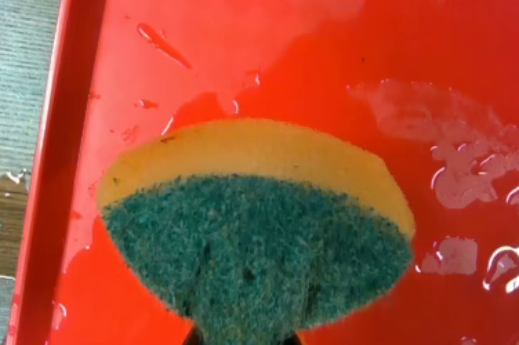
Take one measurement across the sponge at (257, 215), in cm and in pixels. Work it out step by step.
True span ~ 4.3 cm
Edge pixels: (193, 127), (333, 321)
Apparent span = sqrt((333 - 193)**2 + (321 - 127)**2) = 239 px
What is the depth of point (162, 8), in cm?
20.0
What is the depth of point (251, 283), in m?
0.07
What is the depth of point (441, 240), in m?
0.21
